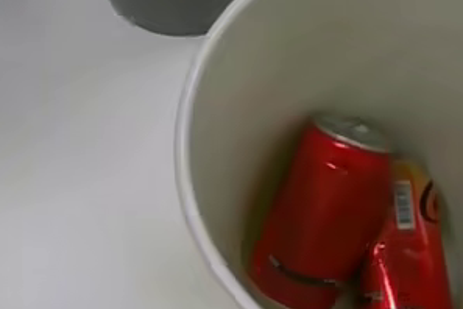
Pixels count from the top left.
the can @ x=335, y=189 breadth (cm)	7
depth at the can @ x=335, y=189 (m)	0.35
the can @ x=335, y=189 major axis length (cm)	12
